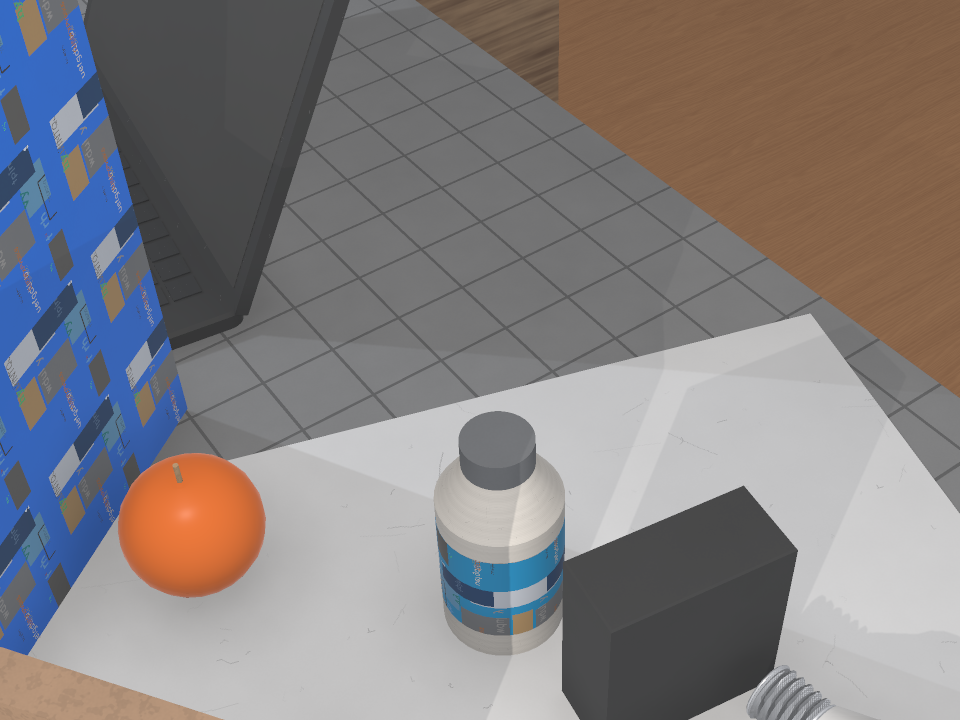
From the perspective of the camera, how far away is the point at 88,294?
0.580 meters

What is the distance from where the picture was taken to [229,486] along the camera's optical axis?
0.584m

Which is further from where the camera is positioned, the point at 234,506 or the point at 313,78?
the point at 313,78

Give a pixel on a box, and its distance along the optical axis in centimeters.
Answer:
(676,613), 49.3 centimeters

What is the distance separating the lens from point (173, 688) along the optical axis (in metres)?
0.574

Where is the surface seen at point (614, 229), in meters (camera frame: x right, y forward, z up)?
(0.078, 0.786, 0.076)

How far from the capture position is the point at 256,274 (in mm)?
719

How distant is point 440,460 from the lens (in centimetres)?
66.2

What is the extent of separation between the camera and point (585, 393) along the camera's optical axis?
691 mm

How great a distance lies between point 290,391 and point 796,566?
0.268 metres

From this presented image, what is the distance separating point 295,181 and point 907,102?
4.919ft

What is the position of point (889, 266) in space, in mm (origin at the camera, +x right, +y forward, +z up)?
(548, 1810, 125)

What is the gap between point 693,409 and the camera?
2.231ft

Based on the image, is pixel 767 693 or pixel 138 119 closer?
pixel 767 693

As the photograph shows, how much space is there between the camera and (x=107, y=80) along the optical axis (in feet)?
2.895

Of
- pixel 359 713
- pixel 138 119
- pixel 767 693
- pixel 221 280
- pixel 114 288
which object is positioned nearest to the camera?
pixel 767 693

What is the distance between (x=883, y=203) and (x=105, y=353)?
1513 millimetres

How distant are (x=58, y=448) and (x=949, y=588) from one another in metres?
0.393
